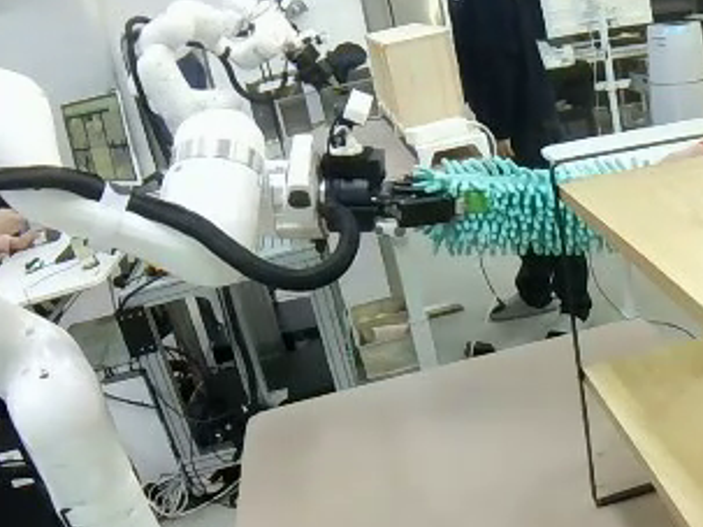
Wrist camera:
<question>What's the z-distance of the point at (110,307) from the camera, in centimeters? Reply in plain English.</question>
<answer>Looking through the camera, the point at (110,307) is about 247.0 cm away.</answer>
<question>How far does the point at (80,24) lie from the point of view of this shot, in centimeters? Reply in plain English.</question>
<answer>The estimated depth of the point at (80,24) from the camera is 498.1 cm.</answer>
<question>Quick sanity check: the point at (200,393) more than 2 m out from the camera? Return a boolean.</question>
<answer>true</answer>
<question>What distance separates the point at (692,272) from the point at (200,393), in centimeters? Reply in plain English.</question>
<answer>The point at (200,393) lies at a distance from the point at (692,272) of about 241.6 cm.</answer>
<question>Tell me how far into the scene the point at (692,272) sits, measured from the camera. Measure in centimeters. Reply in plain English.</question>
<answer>In this image, the depth of the point at (692,272) is roughly 46.4 cm.</answer>
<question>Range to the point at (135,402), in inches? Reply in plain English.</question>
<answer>From the lens, the point at (135,402) is about 100.5 in away.</answer>
